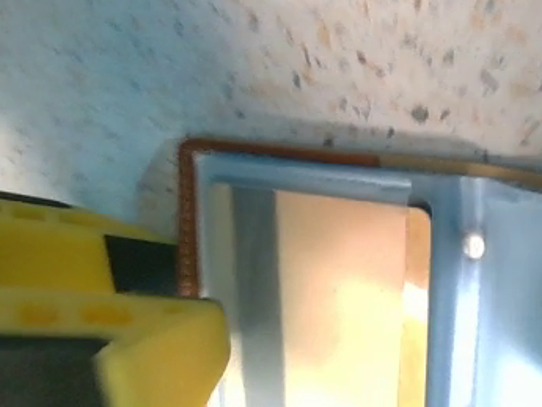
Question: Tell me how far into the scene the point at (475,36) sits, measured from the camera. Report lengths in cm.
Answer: 11.2 centimeters

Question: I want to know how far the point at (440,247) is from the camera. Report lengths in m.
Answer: 0.121 meters

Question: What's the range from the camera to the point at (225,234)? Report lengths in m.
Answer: 0.159 meters

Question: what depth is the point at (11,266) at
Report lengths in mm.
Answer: 160 millimeters

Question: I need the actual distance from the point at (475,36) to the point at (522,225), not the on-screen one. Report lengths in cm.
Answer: 3.6 centimeters

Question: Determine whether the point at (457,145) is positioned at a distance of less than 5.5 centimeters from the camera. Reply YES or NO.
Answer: NO

